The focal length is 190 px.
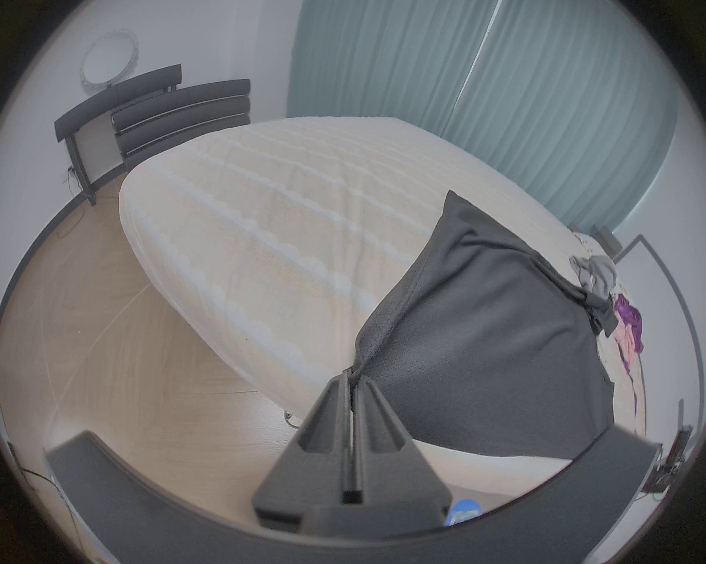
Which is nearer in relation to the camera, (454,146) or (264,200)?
(264,200)

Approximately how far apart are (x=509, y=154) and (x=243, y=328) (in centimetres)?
179.9

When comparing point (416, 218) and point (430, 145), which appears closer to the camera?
point (416, 218)

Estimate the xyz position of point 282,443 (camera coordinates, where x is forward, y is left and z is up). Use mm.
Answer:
(372, 175, -406)

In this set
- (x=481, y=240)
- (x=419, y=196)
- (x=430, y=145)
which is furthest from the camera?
(x=430, y=145)

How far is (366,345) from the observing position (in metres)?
0.136

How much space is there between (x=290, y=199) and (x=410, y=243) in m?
0.159

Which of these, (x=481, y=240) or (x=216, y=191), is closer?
(x=216, y=191)

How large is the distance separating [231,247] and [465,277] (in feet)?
0.833

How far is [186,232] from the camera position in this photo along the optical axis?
0.163 m

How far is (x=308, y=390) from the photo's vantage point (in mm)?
128

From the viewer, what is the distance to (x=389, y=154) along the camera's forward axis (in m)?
0.417

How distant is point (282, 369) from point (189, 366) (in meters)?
0.522

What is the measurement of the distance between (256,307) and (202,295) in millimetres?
59

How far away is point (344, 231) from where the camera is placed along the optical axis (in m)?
0.210

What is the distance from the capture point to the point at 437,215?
28.5 cm

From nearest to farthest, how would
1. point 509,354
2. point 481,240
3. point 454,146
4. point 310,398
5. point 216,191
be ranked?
point 310,398
point 509,354
point 216,191
point 481,240
point 454,146

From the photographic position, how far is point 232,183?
0.219 meters

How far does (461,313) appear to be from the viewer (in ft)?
0.575

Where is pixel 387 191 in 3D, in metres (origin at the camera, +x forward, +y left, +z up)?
(0.290, -0.058, 0.148)

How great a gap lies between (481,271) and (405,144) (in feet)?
1.795

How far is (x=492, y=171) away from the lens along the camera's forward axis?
79.7 cm

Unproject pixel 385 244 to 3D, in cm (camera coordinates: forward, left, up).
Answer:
(21.4, -3.8, 4.3)
